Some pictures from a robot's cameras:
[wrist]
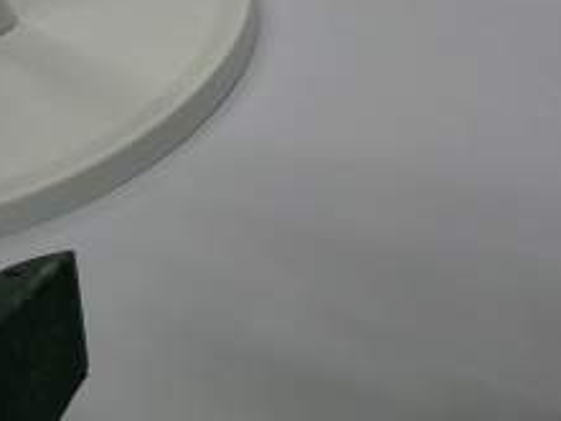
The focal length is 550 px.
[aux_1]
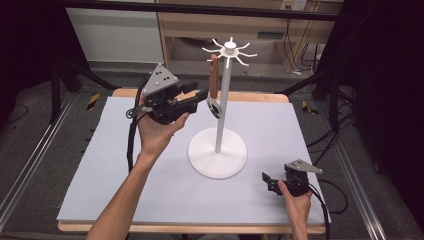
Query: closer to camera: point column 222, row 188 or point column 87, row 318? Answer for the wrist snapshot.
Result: Point column 87, row 318
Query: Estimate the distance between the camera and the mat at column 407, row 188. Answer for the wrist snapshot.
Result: 152 mm
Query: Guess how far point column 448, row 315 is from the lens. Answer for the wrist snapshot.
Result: 126 mm
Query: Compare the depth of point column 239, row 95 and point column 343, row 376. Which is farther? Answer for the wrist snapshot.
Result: Point column 239, row 95
